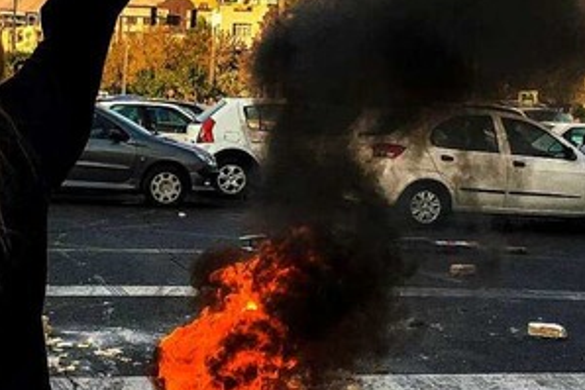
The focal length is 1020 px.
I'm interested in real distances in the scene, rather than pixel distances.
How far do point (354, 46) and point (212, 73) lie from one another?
4686cm

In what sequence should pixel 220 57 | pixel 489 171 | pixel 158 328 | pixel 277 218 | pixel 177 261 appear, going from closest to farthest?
pixel 277 218 → pixel 158 328 → pixel 177 261 → pixel 489 171 → pixel 220 57

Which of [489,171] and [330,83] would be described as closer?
[330,83]

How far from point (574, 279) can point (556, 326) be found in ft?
9.24

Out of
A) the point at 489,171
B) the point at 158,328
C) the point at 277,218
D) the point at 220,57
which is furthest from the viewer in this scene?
the point at 220,57

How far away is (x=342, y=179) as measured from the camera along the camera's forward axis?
574 cm

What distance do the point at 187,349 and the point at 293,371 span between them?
0.50m

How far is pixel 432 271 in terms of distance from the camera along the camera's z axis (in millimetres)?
10211

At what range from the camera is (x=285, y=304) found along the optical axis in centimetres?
482

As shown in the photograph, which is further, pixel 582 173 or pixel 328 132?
pixel 582 173

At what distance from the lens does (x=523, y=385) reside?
21.1 feet

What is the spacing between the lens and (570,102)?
6.56 m

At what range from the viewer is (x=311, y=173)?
575 centimetres

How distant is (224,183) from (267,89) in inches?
373

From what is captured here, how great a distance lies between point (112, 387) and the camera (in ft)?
19.3

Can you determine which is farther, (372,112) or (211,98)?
(211,98)

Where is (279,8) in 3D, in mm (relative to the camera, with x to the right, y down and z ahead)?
(-79, -1156, 6285)

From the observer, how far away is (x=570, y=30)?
577cm

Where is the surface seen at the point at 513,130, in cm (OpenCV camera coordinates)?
(275, -81, 1287)

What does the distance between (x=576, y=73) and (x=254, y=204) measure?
6.79ft

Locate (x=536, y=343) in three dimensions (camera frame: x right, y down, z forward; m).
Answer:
(1.75, 1.06, 7.51)

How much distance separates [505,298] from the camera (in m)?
9.11

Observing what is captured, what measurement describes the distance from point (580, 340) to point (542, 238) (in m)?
6.20
